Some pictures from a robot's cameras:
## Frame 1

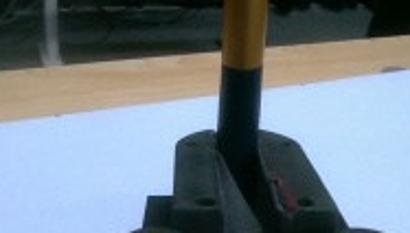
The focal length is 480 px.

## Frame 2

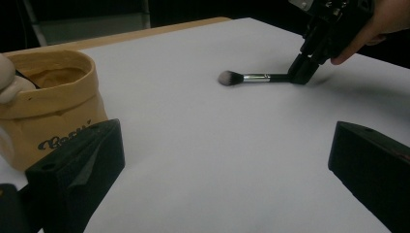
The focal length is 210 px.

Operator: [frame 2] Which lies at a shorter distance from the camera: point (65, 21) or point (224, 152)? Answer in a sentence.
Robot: Point (224, 152) is closer to the camera.
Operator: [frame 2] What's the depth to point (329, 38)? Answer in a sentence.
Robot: It's roughly 28 cm from the lens.
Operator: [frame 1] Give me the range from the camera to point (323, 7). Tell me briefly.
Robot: Approximately 245 cm.
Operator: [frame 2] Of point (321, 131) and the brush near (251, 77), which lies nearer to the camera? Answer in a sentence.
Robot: That would be point (321, 131).
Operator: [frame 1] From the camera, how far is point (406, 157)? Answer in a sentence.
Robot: I'd estimate 34 cm.
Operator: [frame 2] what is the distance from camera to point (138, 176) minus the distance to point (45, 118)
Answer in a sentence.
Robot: That's about 3 cm.
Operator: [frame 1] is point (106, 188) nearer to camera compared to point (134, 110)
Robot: yes
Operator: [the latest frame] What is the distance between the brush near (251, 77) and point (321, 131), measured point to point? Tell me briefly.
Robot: About 12 cm, straight-line.
